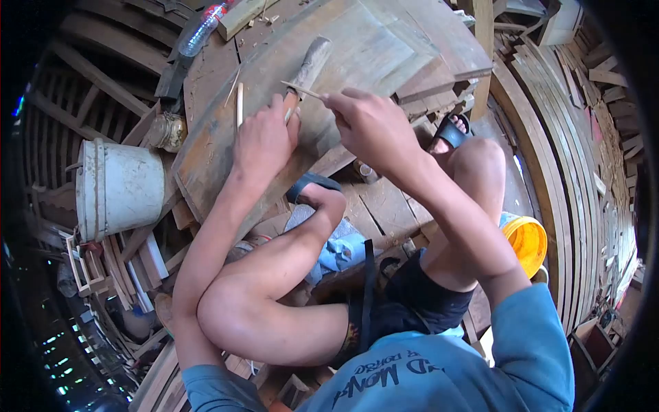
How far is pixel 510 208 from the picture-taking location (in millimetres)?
781

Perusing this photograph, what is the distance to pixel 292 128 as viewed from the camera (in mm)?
273

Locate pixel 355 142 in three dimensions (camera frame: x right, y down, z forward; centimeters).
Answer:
(3.0, -7.2, 21.3)

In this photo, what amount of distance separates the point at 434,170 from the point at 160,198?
690 mm

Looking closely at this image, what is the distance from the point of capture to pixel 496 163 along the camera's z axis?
9.11 inches

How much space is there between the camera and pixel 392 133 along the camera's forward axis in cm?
19.9

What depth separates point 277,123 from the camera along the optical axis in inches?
9.83

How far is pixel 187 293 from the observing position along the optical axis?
22.5 cm

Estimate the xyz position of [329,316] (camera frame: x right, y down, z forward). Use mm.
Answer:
(5, 194, 357)

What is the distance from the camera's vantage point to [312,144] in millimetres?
311

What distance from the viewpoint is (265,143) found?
0.807ft

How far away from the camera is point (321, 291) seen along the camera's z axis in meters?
0.560

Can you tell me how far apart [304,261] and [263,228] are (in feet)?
2.637

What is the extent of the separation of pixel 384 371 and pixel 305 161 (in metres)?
0.315

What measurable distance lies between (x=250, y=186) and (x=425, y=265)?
1.108 ft

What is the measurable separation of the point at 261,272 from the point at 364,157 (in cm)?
21.0

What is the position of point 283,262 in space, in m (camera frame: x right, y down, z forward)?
(-0.068, 0.082, 0.325)

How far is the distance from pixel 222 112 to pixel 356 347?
0.550 metres
